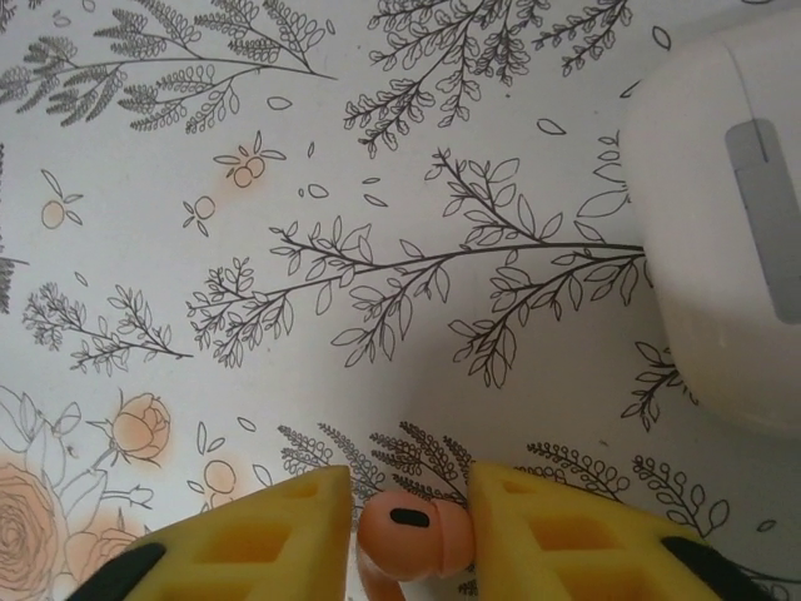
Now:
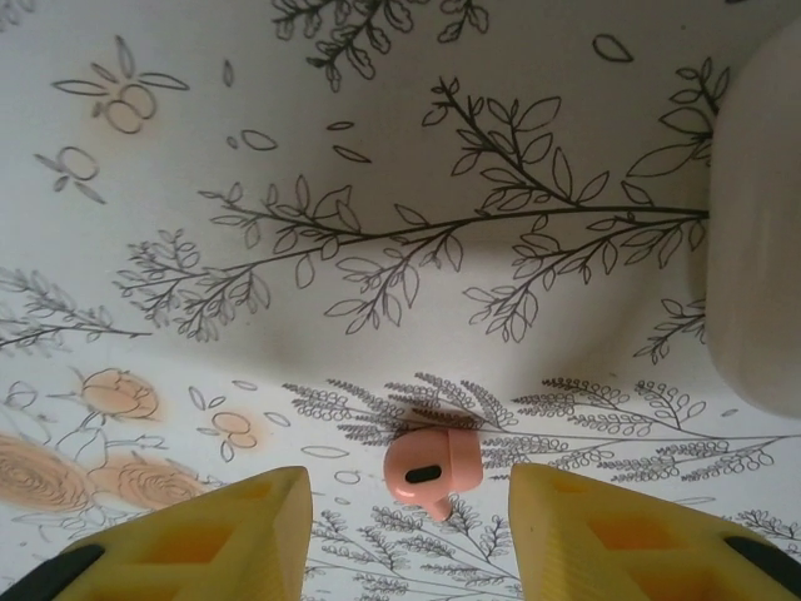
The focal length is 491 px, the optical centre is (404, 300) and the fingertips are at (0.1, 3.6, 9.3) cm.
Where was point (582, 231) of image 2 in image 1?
[548, 265]
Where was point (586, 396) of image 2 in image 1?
[578, 474]
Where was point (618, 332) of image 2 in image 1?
[599, 382]
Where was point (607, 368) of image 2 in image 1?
[596, 433]
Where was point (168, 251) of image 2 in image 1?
[233, 275]
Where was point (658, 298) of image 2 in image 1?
[631, 340]
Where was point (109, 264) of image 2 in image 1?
[190, 286]
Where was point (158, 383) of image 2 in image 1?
[176, 415]
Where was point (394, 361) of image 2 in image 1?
[382, 404]
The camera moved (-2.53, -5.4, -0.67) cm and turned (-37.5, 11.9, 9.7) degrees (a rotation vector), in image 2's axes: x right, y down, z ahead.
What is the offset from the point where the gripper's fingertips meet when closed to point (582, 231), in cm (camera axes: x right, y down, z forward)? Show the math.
Match in image 1: (548, 265)
Lens distortion: small
Corrected for the turn = (548, 265) rotated by (37.5, -11.9, -9.7) degrees = (425, -149)
Shift in y = -149 − 231 = -380 px
Pixels from centre = -149 − 300 = -449 px
Depth = (focal length × move down − pixels from centre × move ahead) ÷ shift = (491 × (-5.4) − (-449) × (-0.67)) ÷ (-380) = (-2651.4 − 300.83) ÷ (-380) = -2952.23 ÷ (-380) = 7.8 cm
Right of the camera = (x − centre x) × depth ÷ focal length = (582 − 404) × 7.8 ÷ 491 = 2.8 cm
Down from the camera = (y − centre y) × depth ÷ focal length = (231 − 300) × 7.8 ÷ 491 = -1.1 cm
From the fingertips = (right, down, depth) − fingertips = (2.8, -1.1, 7.8) − (0.1, 3.6, 9.3) = (2.7, -4.7, -1.5) cm
Between the fingers? no
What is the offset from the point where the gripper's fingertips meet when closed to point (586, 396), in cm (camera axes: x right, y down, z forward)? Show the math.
Match in image 1: (578, 474)
Lens distortion: small
Corrected for the turn = (578, 474) rotated by (37.5, -11.9, -9.7) degrees = (465, 118)
Shift in y = 118 − 396 = -278 px
Pixels from centre = 118 − 300 = -182 px
Depth = (focal length × move down − pixels from centre × move ahead) ÷ shift = (491 × (-5.4) − (-182) × (-0.67)) ÷ (-278) = (-2651.4 − 121.94) ÷ (-278) = -2773.34 ÷ (-278) = 10.0 cm
Right of the camera = (x − centre x) × depth ÷ focal length = (586 − 404) × 10.0 ÷ 491 = 3.7 cm
Down from the camera = (y − centre y) × depth ÷ focal length = (396 − 300) × 10.0 ÷ 491 = 2.0 cm
From the fingertips = (right, down, depth) − fingertips = (3.7, 2.0, 10.0) − (0.1, 3.6, 9.3) = (3.6, -1.6, 0.7) cm
Between the fingers? maybe
